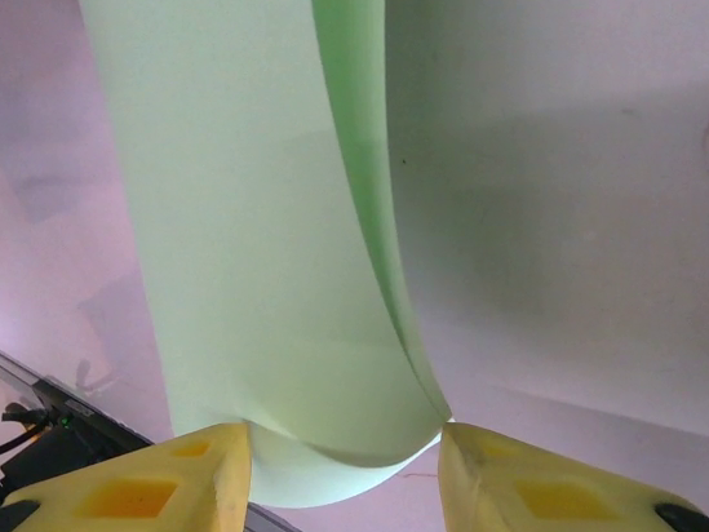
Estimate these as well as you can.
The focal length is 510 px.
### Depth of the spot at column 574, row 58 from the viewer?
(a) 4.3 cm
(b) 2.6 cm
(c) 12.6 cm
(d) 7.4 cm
(d)

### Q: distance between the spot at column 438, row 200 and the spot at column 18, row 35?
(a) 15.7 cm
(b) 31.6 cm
(a)

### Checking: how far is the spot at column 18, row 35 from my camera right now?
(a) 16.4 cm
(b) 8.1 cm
(a)

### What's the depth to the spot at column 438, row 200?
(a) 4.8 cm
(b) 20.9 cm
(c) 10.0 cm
(c)

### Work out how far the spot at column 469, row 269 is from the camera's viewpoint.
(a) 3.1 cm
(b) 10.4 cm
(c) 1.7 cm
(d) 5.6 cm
(b)

